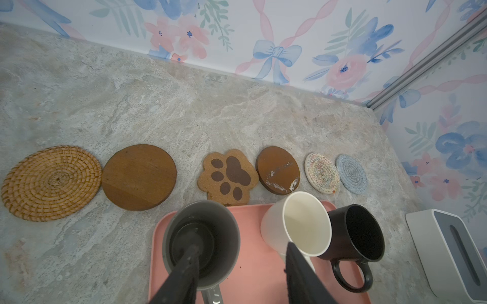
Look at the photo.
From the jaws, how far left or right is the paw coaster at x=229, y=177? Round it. From here, 2 centimetres left.
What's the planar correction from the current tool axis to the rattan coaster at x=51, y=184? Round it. To center the rattan coaster at x=51, y=184 on the tool axis, the gripper moves 27 centimetres left and 6 centimetres down.
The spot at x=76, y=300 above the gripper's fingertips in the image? No.
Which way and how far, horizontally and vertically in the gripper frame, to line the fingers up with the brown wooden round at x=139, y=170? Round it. Move the gripper 17 centimetres left and 6 centimetres down.
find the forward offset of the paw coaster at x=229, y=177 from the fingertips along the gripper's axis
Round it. Around 22 centimetres to go.
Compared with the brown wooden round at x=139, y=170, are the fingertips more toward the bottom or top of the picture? The fingertips are closer to the bottom edge than the brown wooden round at x=139, y=170.
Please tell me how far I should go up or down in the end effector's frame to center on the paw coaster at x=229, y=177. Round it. In the gripper frame, the vertical correction needed to align with the paw coaster at x=229, y=177 is 10 centimetres down.
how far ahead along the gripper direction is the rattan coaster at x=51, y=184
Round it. 14 centimetres along the approach axis.
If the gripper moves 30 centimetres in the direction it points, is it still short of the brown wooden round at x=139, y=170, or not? No.
